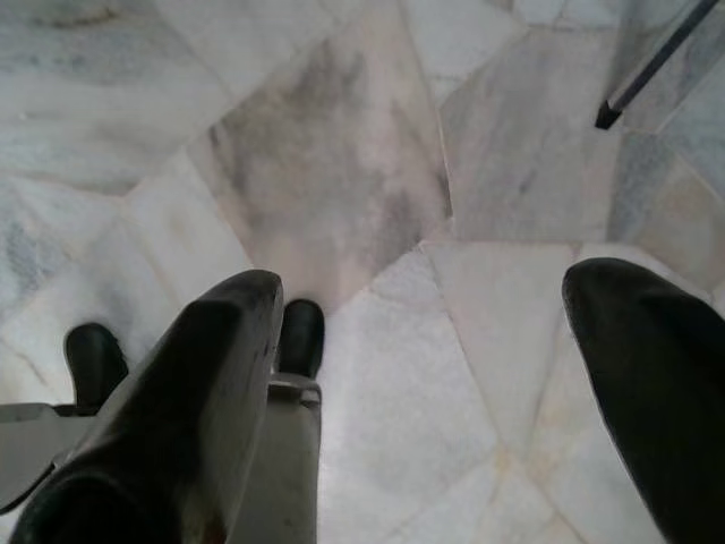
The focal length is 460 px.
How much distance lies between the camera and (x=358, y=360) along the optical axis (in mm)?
663

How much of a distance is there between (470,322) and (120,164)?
533 millimetres

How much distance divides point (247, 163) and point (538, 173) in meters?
0.414

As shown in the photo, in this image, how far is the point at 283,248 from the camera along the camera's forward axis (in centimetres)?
64.0

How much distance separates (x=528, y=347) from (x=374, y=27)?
508 mm

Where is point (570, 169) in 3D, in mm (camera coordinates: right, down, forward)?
(304, -142, 667)

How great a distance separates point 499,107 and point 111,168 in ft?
1.765

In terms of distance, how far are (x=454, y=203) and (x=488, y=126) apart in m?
0.119

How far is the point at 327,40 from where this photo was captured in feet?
2.023

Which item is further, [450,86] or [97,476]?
[450,86]

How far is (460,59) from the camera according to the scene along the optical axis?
636 mm

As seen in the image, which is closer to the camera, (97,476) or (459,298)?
(97,476)

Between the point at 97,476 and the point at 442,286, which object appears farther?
the point at 442,286

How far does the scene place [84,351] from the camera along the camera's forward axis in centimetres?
61.1

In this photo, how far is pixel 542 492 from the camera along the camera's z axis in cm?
72.1

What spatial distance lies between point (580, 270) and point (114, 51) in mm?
678

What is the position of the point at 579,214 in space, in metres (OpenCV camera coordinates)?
(0.322, -0.077, 0.676)

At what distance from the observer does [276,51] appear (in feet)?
2.009

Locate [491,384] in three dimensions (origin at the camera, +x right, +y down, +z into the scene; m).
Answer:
(0.193, 0.178, 0.687)

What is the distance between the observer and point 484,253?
66.7 cm

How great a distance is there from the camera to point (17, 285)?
612 millimetres
